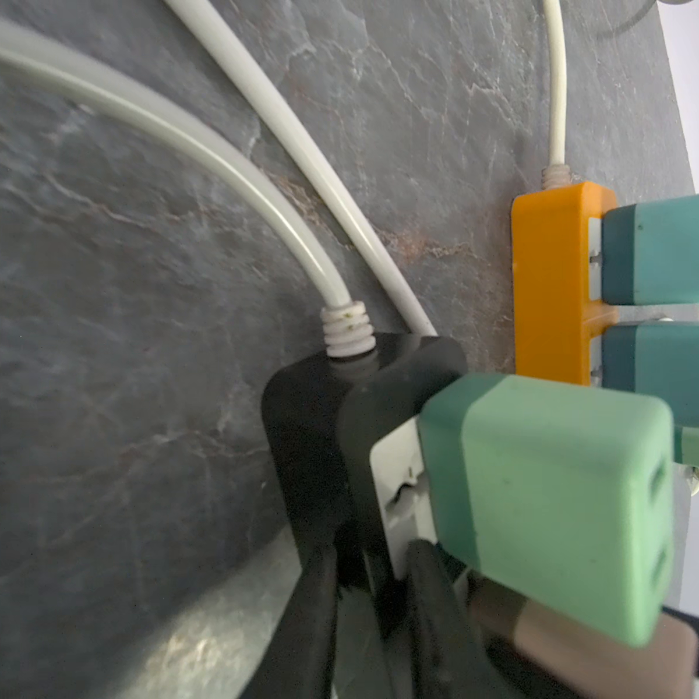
Input: Should I tell a person facing the camera to turn to their right from the black socket strip @ (310, 411) to find the pinkish-beige plug @ (600, 654)?
Output: no
Input: With only the camera's flash lighting them and equally reflective surfaces, which should I tell someone will look brighter, the pinkish-beige plug @ (600, 654) or the orange strip @ (552, 272)?
Output: the pinkish-beige plug
Input: If someone wants the gripper to touch the orange strip @ (552, 272), which way, right or left, should they move it in the camera's view?
Output: right
Input: Shifting my gaze from the orange strip @ (552, 272) to the black socket strip @ (310, 411) in this shot, do my eyes move left or right?
Output: left
Input: Measuring in pixels up from the bottom edge of the photo, is the pinkish-beige plug @ (600, 654) at a greater height than the black socket strip @ (310, 411)?
Output: no
